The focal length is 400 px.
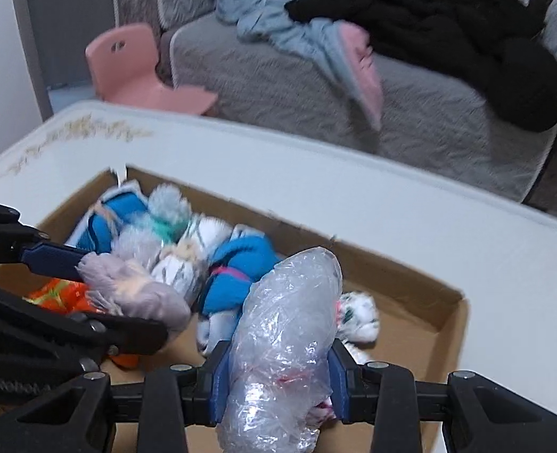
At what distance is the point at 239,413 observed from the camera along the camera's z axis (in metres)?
0.107

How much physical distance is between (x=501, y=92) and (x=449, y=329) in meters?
0.814

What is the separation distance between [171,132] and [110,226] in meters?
0.216

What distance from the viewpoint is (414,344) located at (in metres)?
0.255

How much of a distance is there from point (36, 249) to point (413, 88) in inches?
37.43

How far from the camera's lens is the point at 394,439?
0.061 metres

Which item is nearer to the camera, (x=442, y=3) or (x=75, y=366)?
(x=75, y=366)

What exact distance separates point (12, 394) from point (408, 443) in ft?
0.355

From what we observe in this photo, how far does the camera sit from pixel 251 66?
1.056 metres

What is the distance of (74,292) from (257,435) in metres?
0.202

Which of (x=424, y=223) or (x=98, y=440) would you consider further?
(x=424, y=223)

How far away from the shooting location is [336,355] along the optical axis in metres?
0.118

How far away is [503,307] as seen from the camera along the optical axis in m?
0.284

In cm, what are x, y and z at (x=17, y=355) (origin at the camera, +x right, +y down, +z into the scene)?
(-8.5, 4.0, 10.3)

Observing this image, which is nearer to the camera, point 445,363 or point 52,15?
point 445,363

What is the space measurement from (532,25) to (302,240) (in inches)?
46.92

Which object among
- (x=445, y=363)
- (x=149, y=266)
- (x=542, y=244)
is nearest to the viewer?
(x=445, y=363)

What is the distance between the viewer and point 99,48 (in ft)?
2.990

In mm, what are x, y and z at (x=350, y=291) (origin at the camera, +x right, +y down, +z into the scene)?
(52, 47, 283)

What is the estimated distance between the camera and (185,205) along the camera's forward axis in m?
0.298

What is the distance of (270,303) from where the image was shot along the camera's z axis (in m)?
0.132

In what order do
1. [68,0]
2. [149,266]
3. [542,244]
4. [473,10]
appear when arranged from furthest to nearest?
[68,0]
[473,10]
[542,244]
[149,266]

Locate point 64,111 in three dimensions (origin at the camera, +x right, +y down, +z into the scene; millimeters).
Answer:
(-339, -190, 548)
